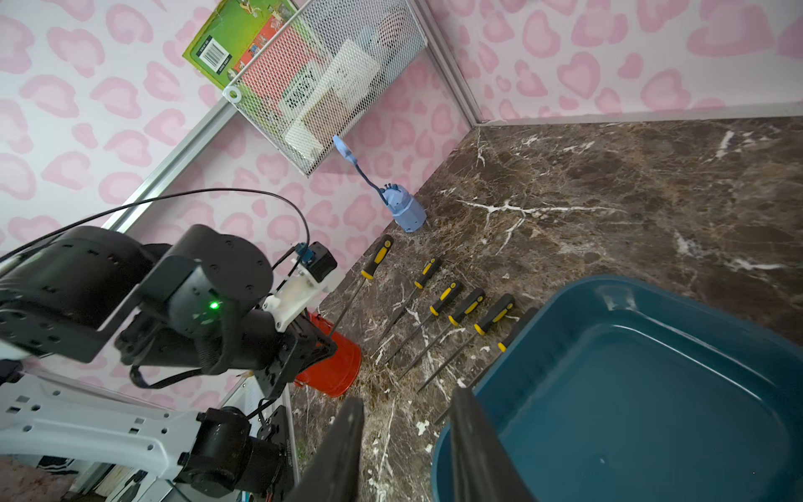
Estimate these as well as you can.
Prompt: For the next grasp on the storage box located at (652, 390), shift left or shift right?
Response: Hmm, right.

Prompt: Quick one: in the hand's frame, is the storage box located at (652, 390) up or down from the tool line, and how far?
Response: Move 11.5 centimeters down.

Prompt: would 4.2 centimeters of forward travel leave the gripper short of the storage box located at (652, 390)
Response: yes

